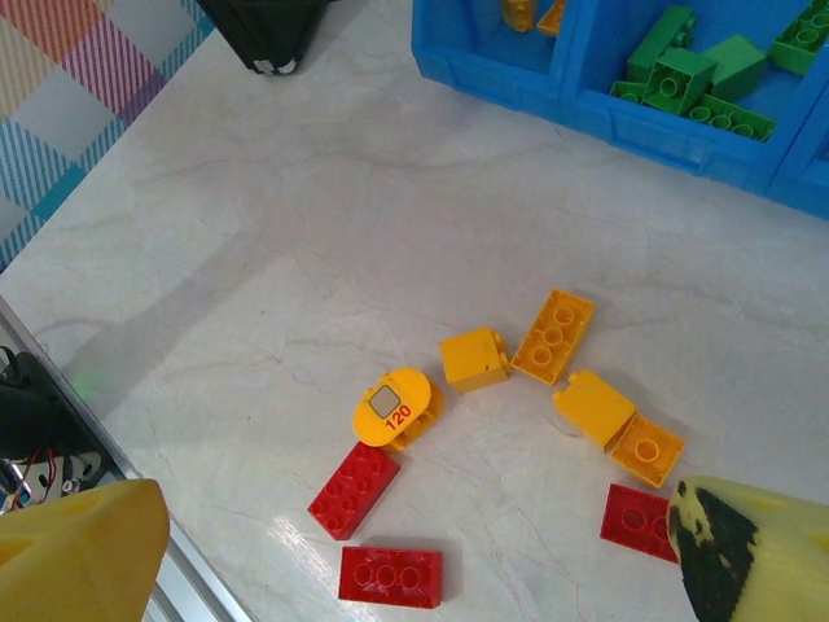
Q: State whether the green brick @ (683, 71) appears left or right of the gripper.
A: Going by the photo, right.
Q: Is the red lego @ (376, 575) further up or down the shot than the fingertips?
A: The red lego @ (376, 575) is further down in the shot.
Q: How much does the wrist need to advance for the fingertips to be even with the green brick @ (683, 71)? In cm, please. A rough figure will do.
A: 32 centimetres more.
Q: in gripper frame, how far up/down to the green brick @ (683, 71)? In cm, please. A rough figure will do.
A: It's 7 centimetres up in the gripper's frame.
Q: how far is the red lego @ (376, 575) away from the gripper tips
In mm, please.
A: Around 271 millimetres to the red lego @ (376, 575).
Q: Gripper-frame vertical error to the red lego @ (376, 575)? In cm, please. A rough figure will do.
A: You'd move 22 centimetres down.
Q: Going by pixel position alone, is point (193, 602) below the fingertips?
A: Yes.
